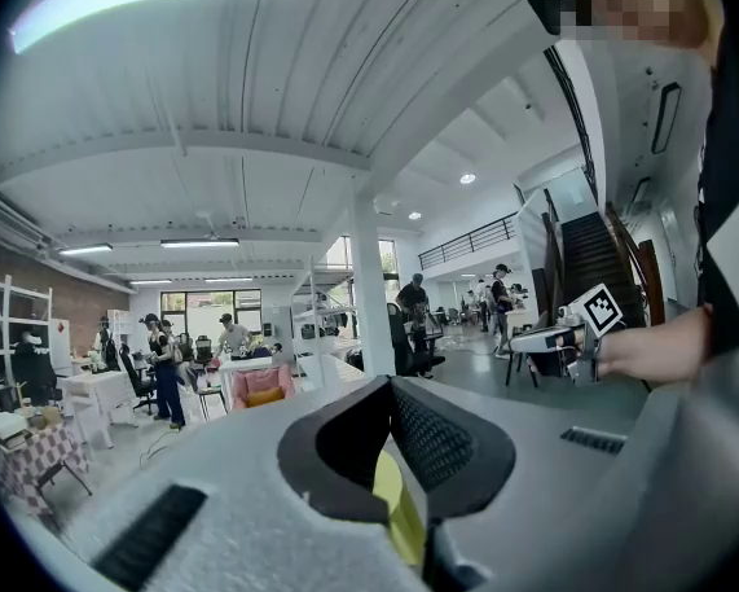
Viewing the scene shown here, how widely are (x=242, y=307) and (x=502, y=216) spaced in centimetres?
951.5

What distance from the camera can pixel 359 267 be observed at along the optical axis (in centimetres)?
199.5

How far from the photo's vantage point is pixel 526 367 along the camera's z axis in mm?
2203

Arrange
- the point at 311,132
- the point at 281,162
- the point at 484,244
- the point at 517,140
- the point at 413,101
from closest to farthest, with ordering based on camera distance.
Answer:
the point at 413,101 < the point at 311,132 < the point at 281,162 < the point at 517,140 < the point at 484,244

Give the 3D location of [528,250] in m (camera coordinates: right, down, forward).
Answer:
(2.236, -0.610, 2.191)

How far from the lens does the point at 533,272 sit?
81.47 inches

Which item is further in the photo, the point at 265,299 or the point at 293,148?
the point at 265,299

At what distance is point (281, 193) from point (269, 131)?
3.204ft

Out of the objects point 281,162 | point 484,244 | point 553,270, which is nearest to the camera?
point 281,162

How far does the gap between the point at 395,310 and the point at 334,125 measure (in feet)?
6.16

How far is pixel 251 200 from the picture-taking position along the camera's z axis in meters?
2.22

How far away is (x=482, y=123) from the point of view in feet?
12.44

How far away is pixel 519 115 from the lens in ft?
10.74

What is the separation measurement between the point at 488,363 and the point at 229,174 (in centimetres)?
443.2

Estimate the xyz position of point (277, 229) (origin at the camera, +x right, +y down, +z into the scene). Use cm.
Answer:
(-162.8, -113.1, 317.3)

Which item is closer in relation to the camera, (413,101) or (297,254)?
(413,101)

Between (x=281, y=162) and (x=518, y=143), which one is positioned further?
(x=518, y=143)

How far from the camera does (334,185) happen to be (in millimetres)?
2202

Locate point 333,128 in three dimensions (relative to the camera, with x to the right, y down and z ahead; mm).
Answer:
(-348, -1441, 1354)

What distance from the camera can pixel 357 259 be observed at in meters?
2.02

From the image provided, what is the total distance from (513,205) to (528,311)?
5762mm

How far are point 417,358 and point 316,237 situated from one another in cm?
270.4

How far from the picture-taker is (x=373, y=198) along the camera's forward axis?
214.7cm
